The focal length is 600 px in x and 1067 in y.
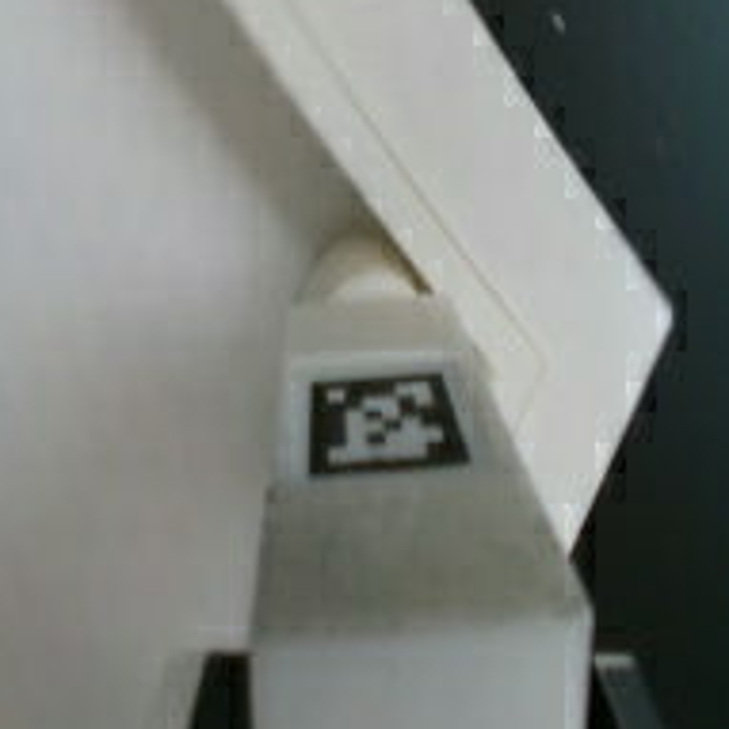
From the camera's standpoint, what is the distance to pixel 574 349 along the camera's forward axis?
121 mm

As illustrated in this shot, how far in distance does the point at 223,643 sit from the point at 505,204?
0.294ft

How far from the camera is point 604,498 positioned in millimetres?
159

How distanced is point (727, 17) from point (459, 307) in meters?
0.083

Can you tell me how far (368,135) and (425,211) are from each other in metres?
0.013

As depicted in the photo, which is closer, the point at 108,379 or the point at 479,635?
the point at 479,635

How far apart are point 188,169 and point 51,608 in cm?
6.8

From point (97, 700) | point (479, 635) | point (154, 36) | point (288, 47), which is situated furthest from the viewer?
point (97, 700)

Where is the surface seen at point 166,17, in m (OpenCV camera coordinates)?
(-0.041, -0.041, 0.125)

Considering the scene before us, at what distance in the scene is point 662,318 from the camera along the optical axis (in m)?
0.123

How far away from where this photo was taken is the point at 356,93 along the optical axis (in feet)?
0.354

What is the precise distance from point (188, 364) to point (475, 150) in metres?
0.069

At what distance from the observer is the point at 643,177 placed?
5.80 inches

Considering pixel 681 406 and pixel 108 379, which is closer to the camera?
pixel 108 379

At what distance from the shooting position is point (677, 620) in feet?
0.551

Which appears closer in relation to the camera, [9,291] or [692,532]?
[9,291]

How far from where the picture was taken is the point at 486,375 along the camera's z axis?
0.119m

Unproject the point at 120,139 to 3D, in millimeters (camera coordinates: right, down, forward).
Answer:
(-52, -27, 128)

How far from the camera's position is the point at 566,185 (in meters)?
0.115

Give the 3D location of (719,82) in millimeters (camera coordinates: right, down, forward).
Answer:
(85, -38, 146)

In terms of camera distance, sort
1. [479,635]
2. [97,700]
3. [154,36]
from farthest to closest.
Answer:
[97,700] > [154,36] > [479,635]

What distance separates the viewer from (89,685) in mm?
146

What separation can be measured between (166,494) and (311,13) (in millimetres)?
73
